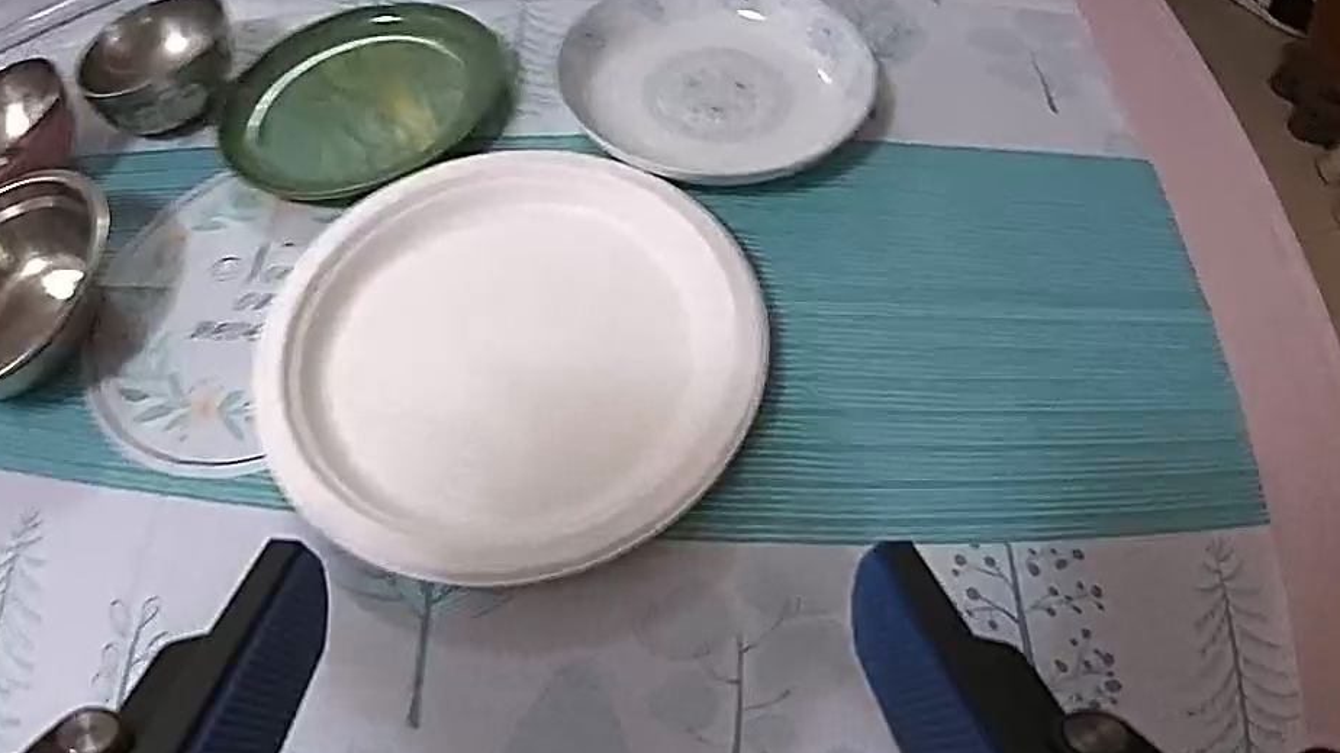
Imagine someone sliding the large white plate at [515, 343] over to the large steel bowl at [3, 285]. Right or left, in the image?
left
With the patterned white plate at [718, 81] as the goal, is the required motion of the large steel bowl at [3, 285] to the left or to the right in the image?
right
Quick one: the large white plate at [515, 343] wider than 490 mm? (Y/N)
N
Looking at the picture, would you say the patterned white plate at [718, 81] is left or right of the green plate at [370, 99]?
right
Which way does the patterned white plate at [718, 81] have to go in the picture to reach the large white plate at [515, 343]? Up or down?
down
